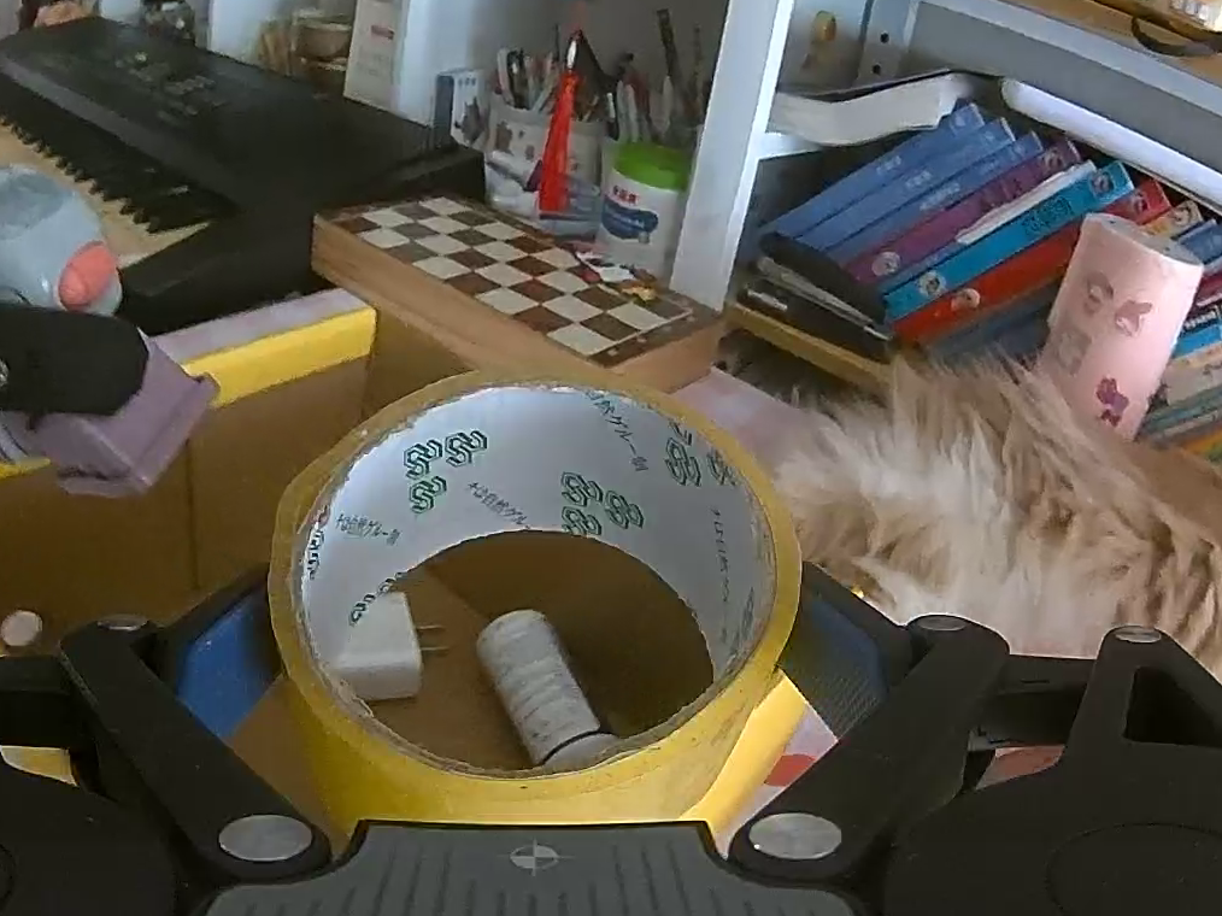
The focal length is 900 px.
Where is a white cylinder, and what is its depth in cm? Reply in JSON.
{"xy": [539, 688], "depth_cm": 32.2}
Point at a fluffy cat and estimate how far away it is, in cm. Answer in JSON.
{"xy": [1105, 562], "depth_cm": 34.9}
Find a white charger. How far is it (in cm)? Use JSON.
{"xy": [382, 646], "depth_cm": 33.3}
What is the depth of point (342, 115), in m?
0.87
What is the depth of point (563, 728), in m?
0.31
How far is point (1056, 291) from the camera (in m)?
0.55
